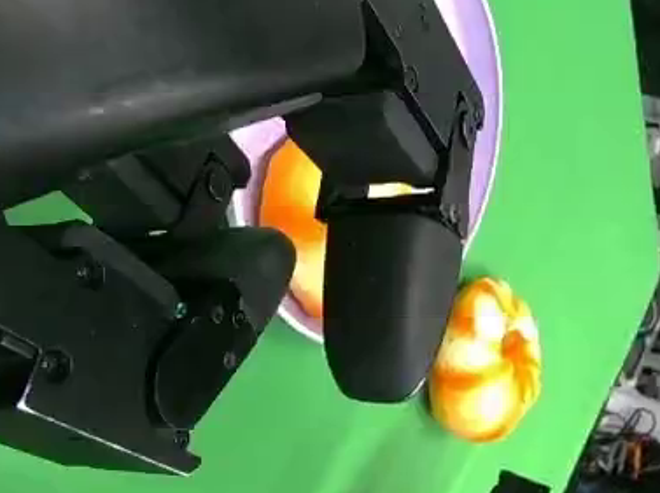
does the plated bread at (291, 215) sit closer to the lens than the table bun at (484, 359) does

yes

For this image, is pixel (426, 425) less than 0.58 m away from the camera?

yes

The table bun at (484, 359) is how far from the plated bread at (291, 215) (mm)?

180

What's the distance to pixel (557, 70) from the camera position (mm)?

493

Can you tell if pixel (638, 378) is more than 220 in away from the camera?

no

